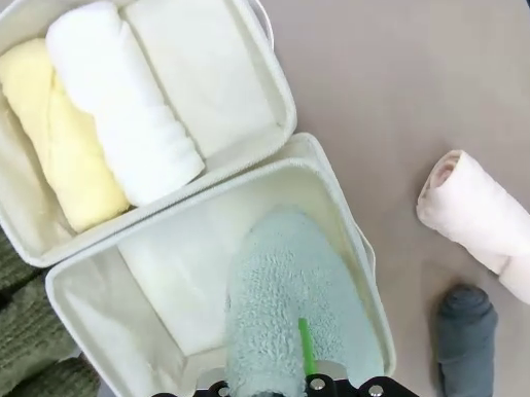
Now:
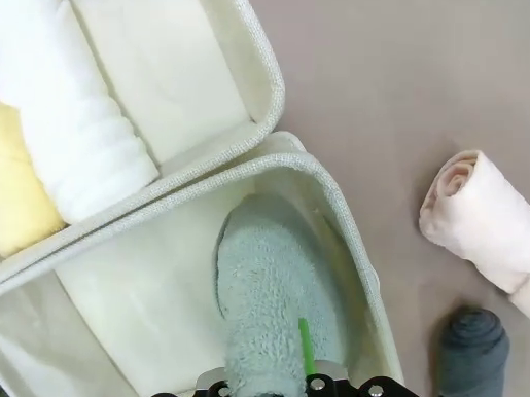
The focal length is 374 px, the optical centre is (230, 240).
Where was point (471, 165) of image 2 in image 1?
[455, 162]
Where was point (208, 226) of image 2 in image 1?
[243, 209]
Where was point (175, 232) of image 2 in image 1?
[216, 214]
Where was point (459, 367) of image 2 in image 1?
[451, 335]
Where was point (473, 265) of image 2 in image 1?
[464, 248]
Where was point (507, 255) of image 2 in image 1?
[488, 239]
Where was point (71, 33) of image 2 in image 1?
[133, 54]
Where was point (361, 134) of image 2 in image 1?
[368, 136]
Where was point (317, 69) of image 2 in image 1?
[332, 82]
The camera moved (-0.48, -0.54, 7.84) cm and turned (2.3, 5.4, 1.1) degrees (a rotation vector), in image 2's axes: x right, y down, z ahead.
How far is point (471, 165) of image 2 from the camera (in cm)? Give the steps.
Same point in image 1: (455, 162)
Lens distortion: too large to triangulate
Depth by eye: about 24.7 cm
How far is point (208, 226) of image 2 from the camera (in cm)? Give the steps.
Same point in image 1: (243, 209)
Lens distortion: small
With the camera's turn undone = (243, 209) rotated by (-2.3, -5.4, -1.1) degrees = (207, 224)
Shift in y = 224 - 226 = -2 px, too small to triangulate
Depth by eye: about 32.8 cm
